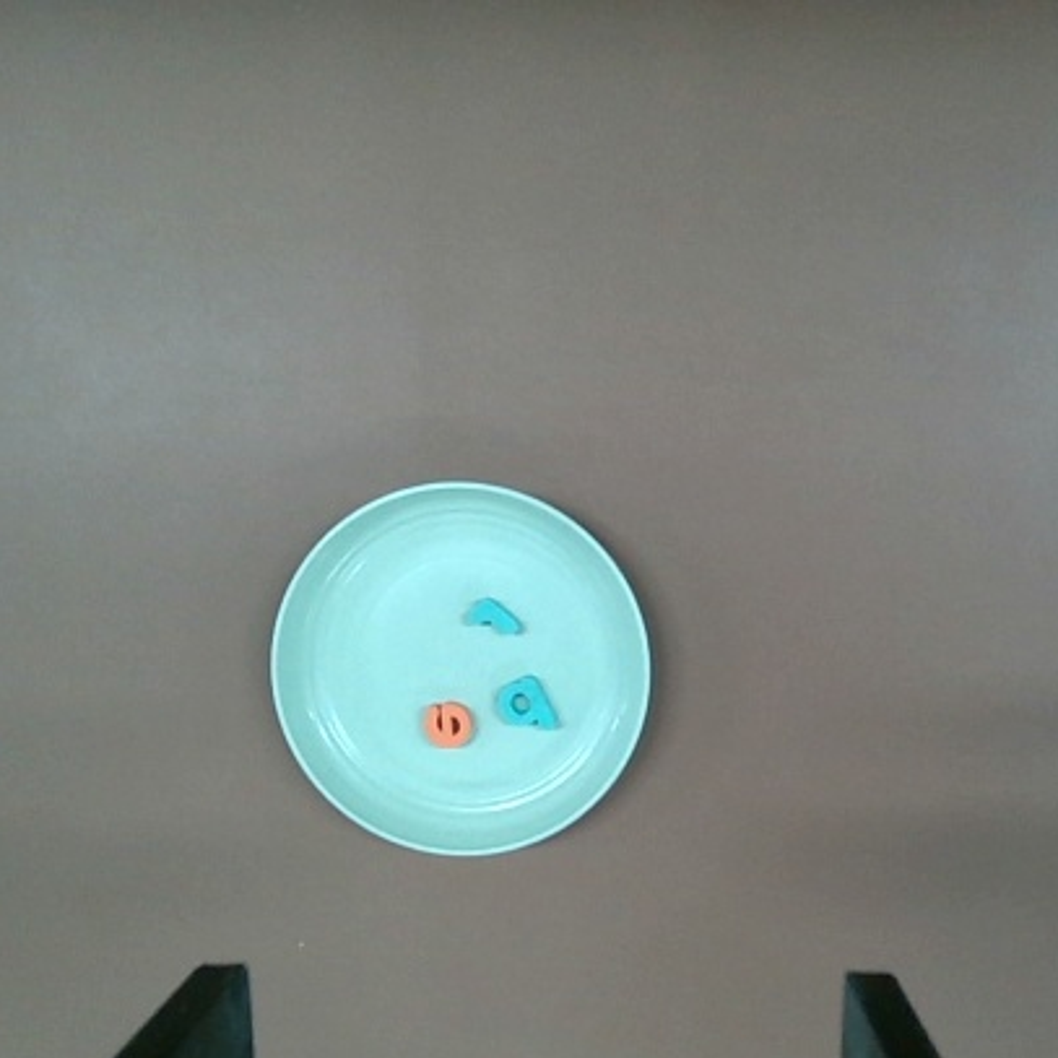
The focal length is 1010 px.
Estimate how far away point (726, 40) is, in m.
0.507
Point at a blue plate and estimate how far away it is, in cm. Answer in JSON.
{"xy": [404, 599], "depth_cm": 54.4}
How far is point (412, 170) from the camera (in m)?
0.517
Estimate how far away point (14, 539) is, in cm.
54.7
